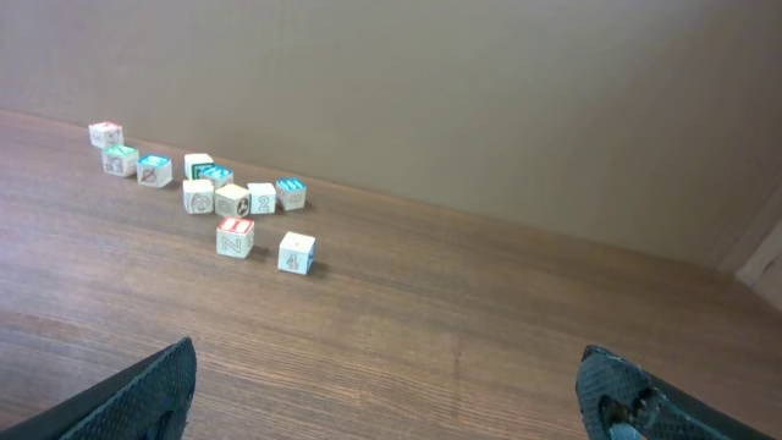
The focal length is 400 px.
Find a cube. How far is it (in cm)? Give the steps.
Position in the image: (297, 246)
Edge pixels: (292, 271), (300, 235)
Apparent size = sqrt((300 - 292)^2 + (271 - 235)^2) = 37 px
True size ≈ 3.7 cm
Distance = focal length * true size / apparent size = 400 * 3.7 / 37 = 40.0 cm
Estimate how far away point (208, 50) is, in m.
0.563
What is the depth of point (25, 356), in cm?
26.7
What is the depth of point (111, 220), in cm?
42.3
